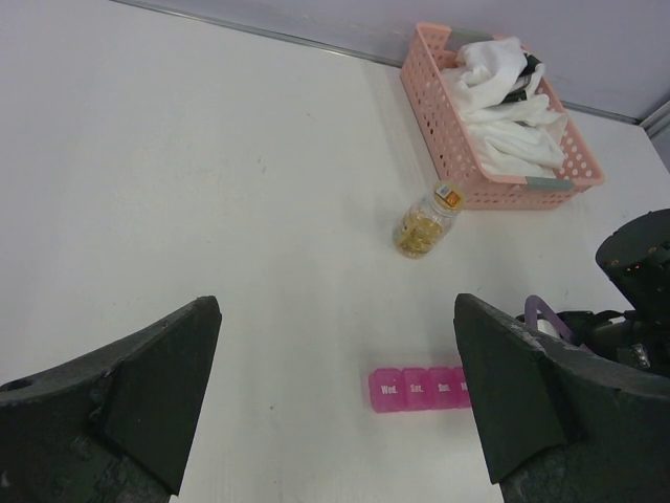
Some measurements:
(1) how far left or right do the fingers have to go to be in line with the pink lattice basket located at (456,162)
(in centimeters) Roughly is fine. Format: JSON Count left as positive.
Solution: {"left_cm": -15}
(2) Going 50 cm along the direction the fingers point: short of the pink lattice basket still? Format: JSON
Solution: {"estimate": false}
